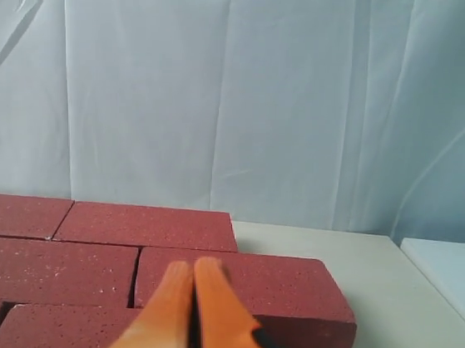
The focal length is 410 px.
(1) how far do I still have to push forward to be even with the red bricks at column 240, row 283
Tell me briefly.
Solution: Roughly 11.2 inches.
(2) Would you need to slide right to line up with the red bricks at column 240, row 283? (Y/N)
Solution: Y.
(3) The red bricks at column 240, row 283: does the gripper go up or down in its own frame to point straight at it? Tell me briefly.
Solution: The gripper should go down.
